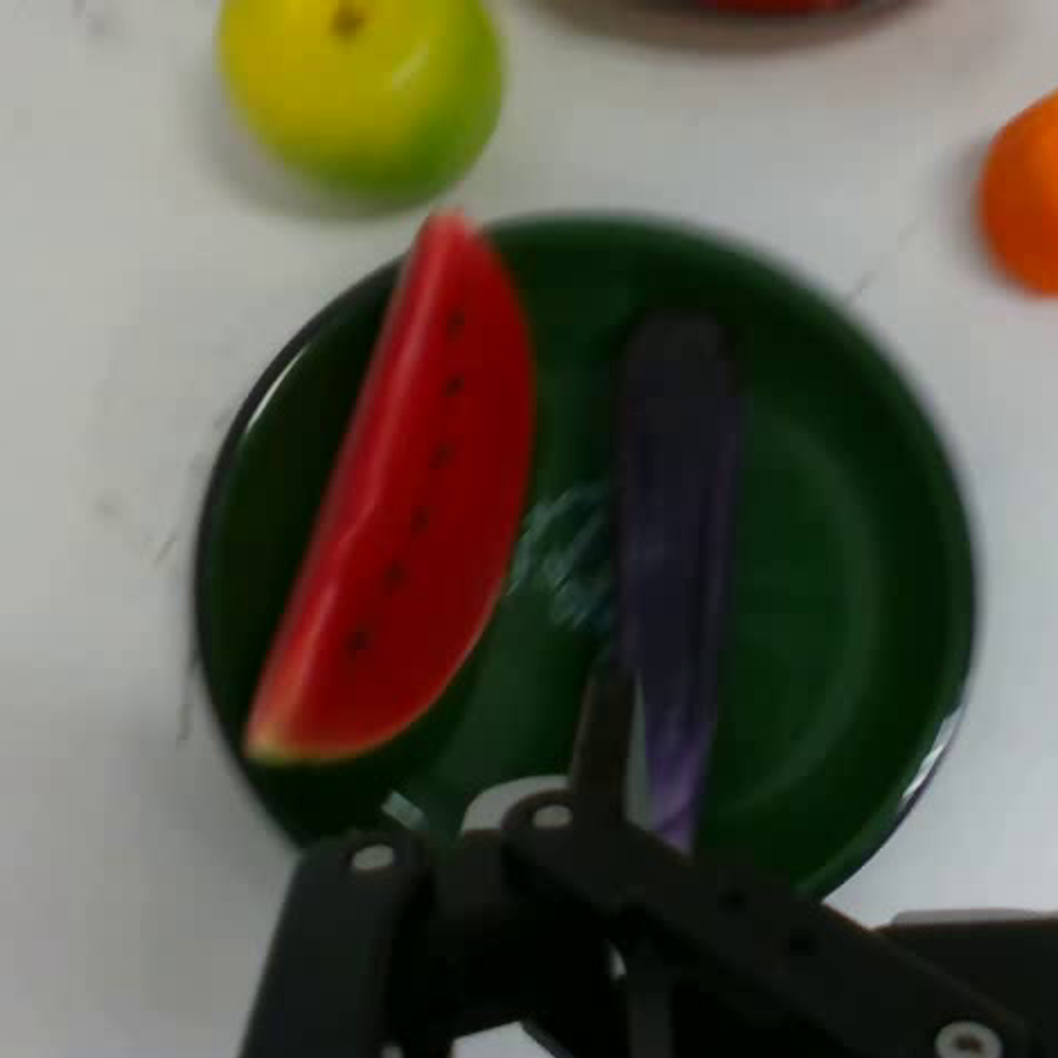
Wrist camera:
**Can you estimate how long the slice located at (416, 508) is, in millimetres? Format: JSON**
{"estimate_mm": 137}

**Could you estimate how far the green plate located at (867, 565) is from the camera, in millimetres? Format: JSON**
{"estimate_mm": 403}

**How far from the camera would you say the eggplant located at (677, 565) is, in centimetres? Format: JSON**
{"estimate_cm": 37.9}

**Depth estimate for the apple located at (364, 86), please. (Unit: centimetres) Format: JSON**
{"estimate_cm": 37.3}

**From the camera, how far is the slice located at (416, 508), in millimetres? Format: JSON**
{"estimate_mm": 345}

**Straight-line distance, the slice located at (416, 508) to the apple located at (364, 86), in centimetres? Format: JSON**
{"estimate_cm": 12.0}

